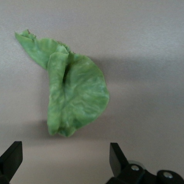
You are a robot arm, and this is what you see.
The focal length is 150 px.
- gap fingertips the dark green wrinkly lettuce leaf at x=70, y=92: 7.1 centimeters.
